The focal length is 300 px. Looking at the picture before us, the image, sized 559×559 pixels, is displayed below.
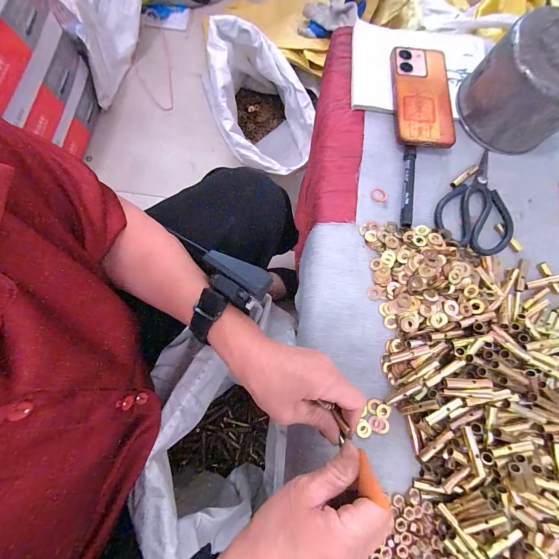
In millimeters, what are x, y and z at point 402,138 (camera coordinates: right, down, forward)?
(162, -185, 389)

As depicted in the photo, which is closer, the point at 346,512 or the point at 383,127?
the point at 346,512

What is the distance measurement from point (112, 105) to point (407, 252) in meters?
0.825

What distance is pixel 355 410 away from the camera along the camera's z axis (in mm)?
267

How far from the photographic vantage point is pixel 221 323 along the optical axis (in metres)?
0.278

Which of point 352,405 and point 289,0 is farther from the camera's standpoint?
point 289,0

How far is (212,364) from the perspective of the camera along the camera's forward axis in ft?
1.219

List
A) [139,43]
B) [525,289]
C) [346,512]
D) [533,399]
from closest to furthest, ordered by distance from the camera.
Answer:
[346,512] < [533,399] < [525,289] < [139,43]

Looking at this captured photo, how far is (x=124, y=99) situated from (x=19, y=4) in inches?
11.02

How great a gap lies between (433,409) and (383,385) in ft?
0.178

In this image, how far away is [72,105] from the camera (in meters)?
0.735

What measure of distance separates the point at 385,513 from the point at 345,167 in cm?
36.5

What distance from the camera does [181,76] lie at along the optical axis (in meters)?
0.876

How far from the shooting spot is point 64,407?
210mm

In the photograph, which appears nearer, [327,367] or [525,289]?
[327,367]

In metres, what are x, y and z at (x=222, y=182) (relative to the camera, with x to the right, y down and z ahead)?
(-0.067, -0.114, 0.351)

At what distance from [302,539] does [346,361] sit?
16.8 cm

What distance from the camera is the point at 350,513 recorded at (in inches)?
8.91

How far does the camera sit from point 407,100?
1.268ft

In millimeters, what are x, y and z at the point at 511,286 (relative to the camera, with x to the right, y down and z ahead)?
(285, 9, 365)

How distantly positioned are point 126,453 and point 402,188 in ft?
1.434

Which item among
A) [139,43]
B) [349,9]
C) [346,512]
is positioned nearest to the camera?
[346,512]

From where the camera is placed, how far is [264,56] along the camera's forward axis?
1.963 feet
